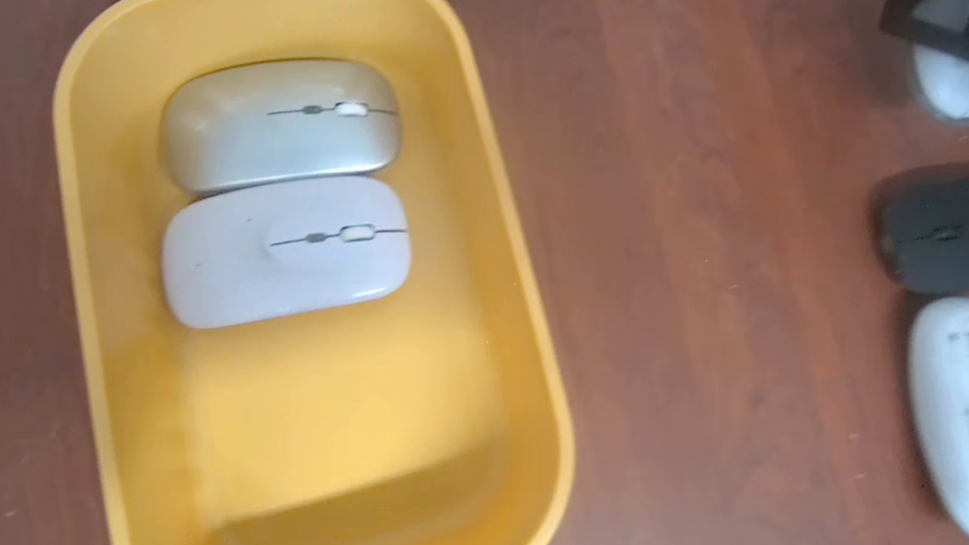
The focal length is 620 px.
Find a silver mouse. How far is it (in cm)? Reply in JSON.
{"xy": [285, 119], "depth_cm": 28.7}
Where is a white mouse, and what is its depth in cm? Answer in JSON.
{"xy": [297, 245], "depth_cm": 27.5}
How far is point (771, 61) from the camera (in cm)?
36.2
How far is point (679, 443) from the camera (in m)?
0.308
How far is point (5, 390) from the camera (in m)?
0.276
